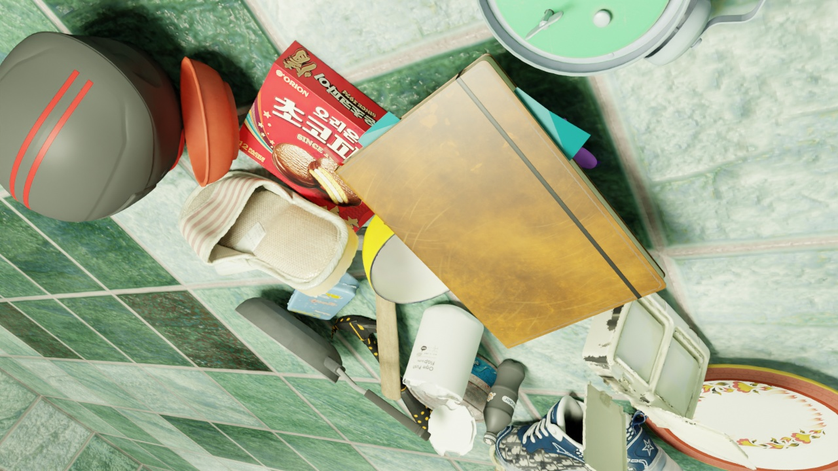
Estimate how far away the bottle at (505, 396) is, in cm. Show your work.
Opposite edges: (514, 360), (489, 444)
Actual size parallel to the image plane ~ 11.0 cm
Size in the image = sqrt((514 - 489)**2 + (444 - 360)**2) = 88 px
Focal length ~ 600 px
Distance = focal length * actual size / size in the image = 600 * 11.0 / 88 = 75.0 cm
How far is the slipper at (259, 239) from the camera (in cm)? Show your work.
Opposite edges: (188, 197), (343, 275)
Actual size parallel to the image plane ~ 17.8 cm
Size in the image = sqrt((343 - 188)**2 + (275 - 197)**2) = 174 px
Distance = focal length * actual size / size in the image = 600 * 17.8 / 174 = 61.4 cm
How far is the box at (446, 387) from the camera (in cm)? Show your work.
Opposite edges: (448, 303), (438, 454)
Actual size parallel to the image plane ~ 18.0 cm
Size in the image = sqrt((448 - 438)**2 + (454 - 303)**2) = 151 px
Distance = focal length * actual size / size in the image = 600 * 18.0 / 151 = 71.5 cm
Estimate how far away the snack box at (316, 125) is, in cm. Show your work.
Opposite edges: (244, 119), (373, 214)
Actual size parallel to the image plane ~ 15.4 cm
Size in the image = sqrt((373 - 244)**2 + (214 - 119)**2) = 160 px
Distance = focal length * actual size / size in the image = 600 * 15.4 / 160 = 57.8 cm
